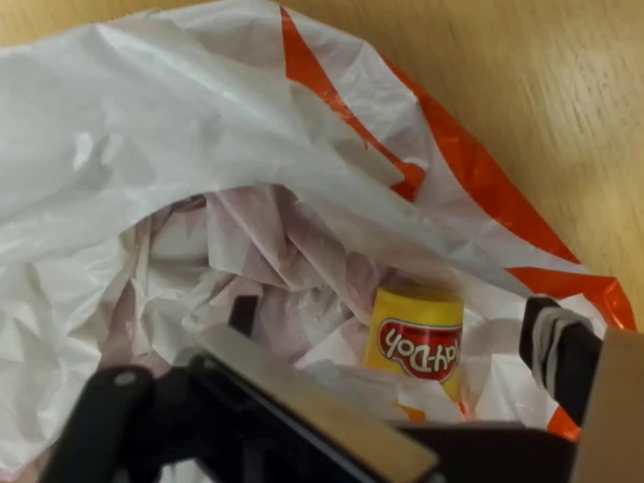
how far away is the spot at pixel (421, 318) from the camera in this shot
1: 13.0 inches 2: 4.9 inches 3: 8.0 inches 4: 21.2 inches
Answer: 3: 8.0 inches
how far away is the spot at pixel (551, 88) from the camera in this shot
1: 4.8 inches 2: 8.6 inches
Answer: 2: 8.6 inches
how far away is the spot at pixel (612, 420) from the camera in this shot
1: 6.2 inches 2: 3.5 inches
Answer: 2: 3.5 inches
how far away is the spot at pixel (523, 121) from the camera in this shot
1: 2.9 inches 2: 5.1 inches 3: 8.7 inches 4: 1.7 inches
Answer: 3: 8.7 inches
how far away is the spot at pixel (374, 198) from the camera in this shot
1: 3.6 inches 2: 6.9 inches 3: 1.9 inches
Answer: 2: 6.9 inches
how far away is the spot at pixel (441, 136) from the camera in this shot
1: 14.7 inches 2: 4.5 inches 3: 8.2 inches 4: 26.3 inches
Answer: 3: 8.2 inches
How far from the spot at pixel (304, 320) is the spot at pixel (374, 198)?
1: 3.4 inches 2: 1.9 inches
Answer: 1: 3.4 inches
